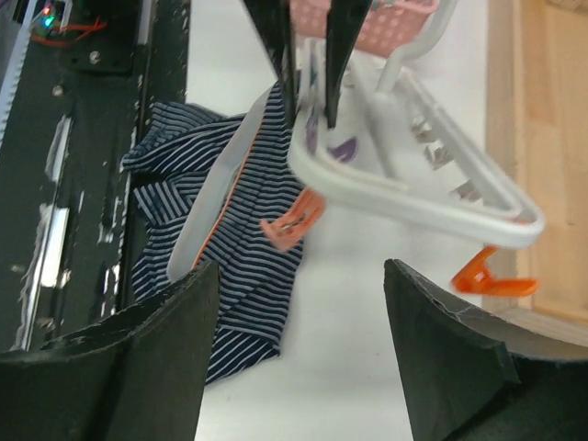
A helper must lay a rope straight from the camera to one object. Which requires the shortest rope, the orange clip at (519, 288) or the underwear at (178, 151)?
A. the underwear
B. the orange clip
B. the orange clip
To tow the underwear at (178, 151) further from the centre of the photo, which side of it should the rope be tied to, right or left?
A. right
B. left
B. left
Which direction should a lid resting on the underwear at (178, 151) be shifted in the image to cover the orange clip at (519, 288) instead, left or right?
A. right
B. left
A. right
